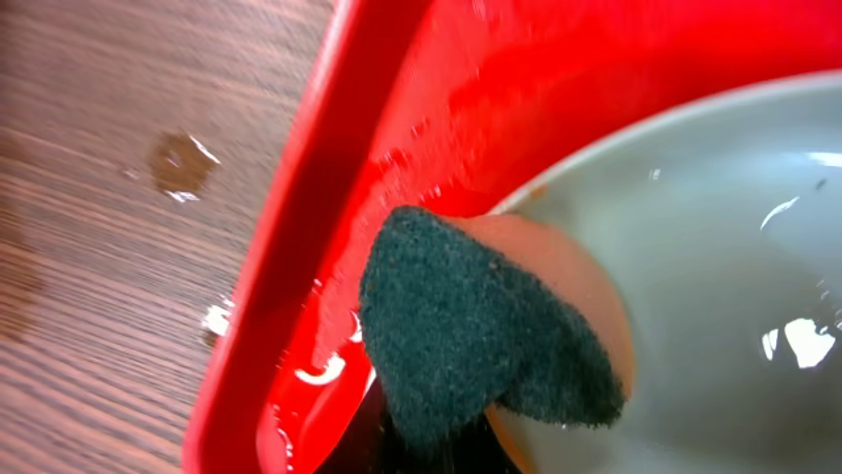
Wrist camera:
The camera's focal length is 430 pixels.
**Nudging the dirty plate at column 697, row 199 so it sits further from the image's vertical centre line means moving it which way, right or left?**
right

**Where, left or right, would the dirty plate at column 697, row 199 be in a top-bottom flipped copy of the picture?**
right

